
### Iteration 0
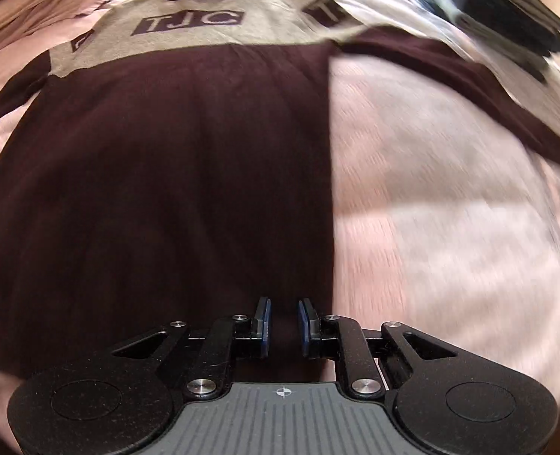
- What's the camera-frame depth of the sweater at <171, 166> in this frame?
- 18.2 cm
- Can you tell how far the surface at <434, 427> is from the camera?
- 3.8 cm
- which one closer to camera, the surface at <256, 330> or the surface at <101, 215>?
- The surface at <256, 330>

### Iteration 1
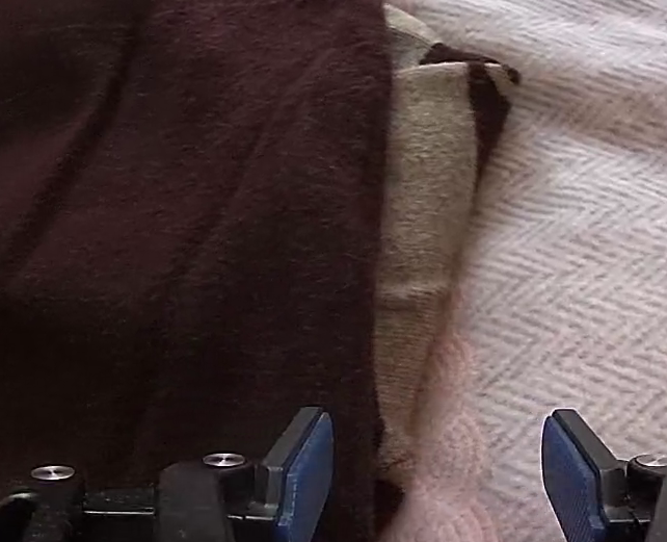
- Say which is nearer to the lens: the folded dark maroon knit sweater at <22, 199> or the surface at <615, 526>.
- The surface at <615, 526>
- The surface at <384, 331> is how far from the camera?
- 22.2 cm
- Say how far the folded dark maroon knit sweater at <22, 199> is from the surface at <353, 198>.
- 12.4 cm
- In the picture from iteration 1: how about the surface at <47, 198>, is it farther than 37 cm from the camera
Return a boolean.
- False

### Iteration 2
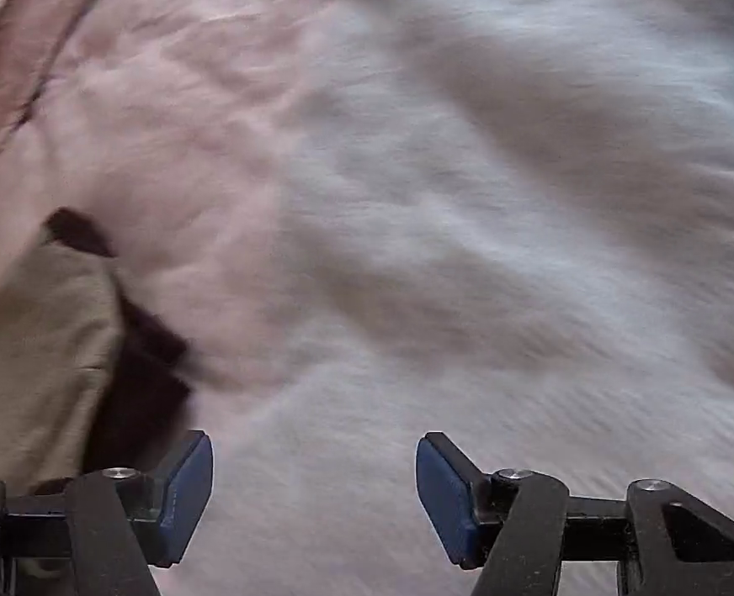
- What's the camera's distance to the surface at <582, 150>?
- 22.1 cm
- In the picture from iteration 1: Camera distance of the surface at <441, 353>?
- 21.9 cm
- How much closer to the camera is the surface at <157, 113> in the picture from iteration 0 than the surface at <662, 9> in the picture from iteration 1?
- 7.9 cm
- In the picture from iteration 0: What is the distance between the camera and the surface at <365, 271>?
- 16.7 cm
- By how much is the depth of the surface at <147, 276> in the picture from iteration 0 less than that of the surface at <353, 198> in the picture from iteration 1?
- 7.8 cm
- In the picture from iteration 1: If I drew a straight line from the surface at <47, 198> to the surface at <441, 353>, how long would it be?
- 14.8 cm
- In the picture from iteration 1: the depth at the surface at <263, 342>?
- 21.3 cm
